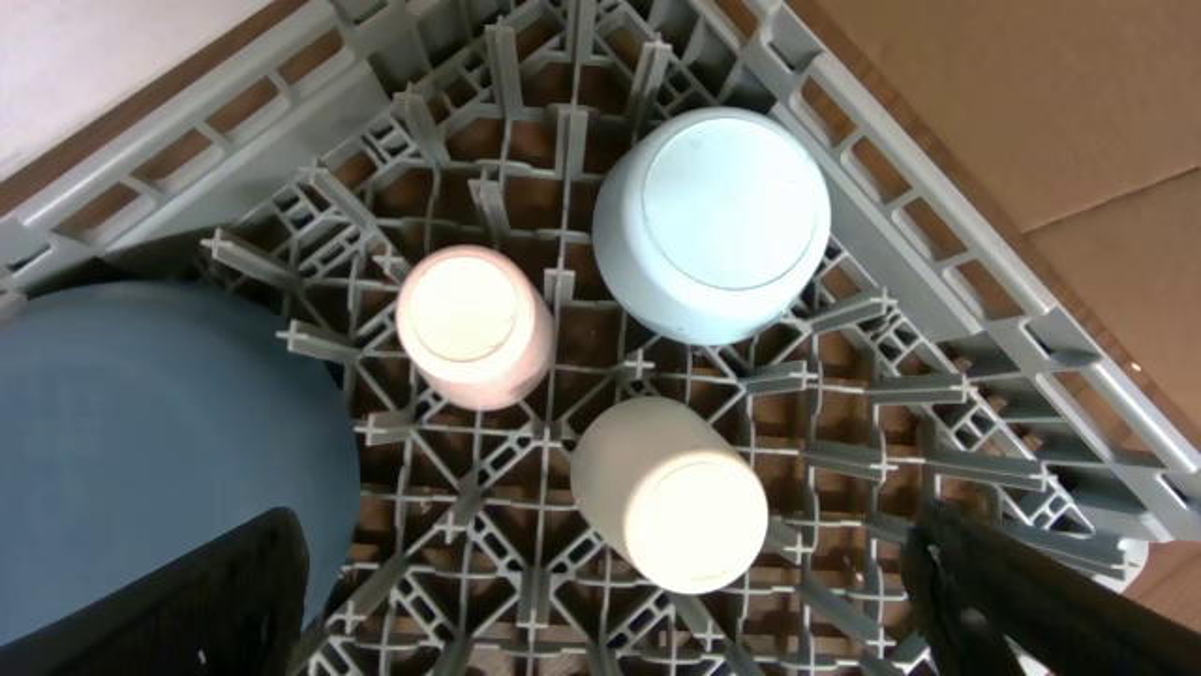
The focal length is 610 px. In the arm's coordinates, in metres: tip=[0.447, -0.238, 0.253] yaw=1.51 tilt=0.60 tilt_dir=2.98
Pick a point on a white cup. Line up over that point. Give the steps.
White cup: pixel (665, 487)
Going straight down, the gripper lands at: (568, 475)
Offset right in the image ≈ 0.035 m
Offset up in the image ≈ 0.000 m
Image right, in the arm's axes = (cos(yaw), sin(yaw)) = (cos(1.51), sin(1.51)) = (0.061, 0.998)
Image up, in the arm's axes = (-sin(yaw), cos(yaw)) = (-0.998, 0.061)
Move = offset right × image right + offset up × image up = 0.035 × (0.061, 0.998) + 0.000 × (-0.998, 0.061) = (0.002, 0.035) m
Target = tip + move = (0.447, -0.238) + (0.002, 0.035) = (0.449, -0.203) m
Length of the move = √(0.002² + 0.035²) = 0.035 m
Lined up before the move (within 0.02 m)? 0.035 ≥ 0.02, so no
